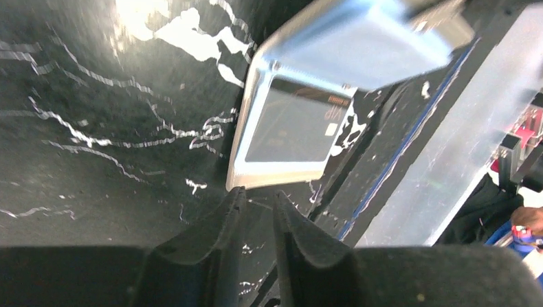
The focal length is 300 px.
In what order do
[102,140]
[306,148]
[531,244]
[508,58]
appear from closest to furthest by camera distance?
[102,140]
[306,148]
[508,58]
[531,244]

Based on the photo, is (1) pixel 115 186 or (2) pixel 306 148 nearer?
(1) pixel 115 186

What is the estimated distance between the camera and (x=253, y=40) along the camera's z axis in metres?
0.159

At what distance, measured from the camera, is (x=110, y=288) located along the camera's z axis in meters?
0.033

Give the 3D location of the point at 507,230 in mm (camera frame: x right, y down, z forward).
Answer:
(712, 232, 905)

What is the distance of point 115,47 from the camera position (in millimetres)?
119

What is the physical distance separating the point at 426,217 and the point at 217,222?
57.0 cm

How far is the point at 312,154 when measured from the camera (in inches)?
8.75

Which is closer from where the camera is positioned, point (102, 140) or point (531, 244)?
point (102, 140)

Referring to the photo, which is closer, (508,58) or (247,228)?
(247,228)

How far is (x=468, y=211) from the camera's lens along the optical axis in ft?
3.068

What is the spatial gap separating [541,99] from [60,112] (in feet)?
2.838

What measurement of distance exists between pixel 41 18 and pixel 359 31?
0.123 meters

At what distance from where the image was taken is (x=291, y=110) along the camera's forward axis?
185mm

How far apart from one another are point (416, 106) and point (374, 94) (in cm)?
9.7

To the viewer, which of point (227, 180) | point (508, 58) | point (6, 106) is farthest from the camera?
point (508, 58)

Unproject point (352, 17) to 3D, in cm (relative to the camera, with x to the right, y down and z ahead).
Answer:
(3.4, -5.7, 12.5)

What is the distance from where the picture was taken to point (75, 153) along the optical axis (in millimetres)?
128

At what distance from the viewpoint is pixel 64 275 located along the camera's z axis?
3.1 centimetres

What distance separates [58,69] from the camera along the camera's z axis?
11.0cm

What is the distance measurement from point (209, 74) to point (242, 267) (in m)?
0.171

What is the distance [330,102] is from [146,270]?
184mm

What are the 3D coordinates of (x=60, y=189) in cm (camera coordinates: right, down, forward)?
(-9.5, 1.6, 13.0)
